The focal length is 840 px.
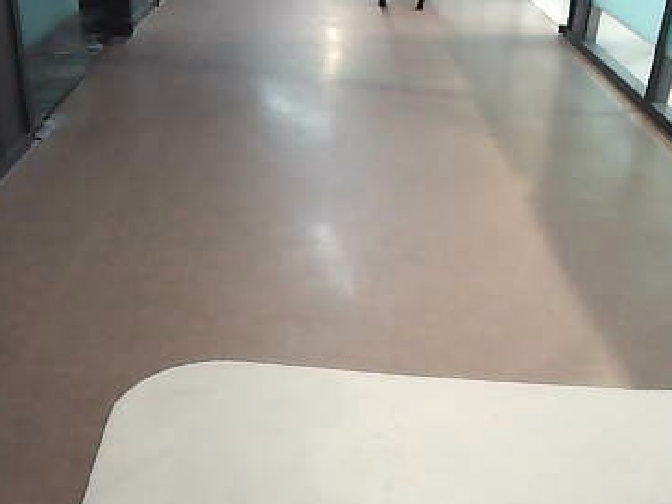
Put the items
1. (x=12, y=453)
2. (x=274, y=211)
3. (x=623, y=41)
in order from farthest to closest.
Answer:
(x=623, y=41) > (x=274, y=211) > (x=12, y=453)

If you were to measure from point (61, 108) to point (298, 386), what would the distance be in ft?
9.340

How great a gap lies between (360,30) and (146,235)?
2483mm

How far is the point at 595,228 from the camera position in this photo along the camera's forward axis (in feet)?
7.756

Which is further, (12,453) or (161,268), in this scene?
(161,268)

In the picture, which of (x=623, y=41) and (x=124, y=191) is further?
(x=623, y=41)

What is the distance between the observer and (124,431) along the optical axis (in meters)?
0.372

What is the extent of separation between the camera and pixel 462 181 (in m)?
2.631

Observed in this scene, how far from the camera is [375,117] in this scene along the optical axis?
314.3cm

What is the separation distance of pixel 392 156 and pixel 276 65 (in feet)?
3.606

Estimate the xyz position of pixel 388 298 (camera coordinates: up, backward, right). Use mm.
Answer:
(-109, -1971, 124)

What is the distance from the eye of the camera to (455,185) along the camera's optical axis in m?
2.596

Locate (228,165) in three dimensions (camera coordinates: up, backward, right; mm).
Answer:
(269, -2645, -332)

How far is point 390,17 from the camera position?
4.666 metres

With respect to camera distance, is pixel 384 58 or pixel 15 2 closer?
pixel 15 2

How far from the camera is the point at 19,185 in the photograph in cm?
243.8

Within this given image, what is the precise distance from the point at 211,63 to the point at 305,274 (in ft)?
6.013

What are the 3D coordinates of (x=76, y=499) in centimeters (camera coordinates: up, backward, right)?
(-39.4, -137.3, -41.0)

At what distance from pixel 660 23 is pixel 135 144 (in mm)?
2071

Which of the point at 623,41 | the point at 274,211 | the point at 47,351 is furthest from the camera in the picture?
the point at 623,41

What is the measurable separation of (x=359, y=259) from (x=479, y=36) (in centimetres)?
262.8

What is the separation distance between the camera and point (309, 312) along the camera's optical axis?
1.899 metres

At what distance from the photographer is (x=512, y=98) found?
344.4cm
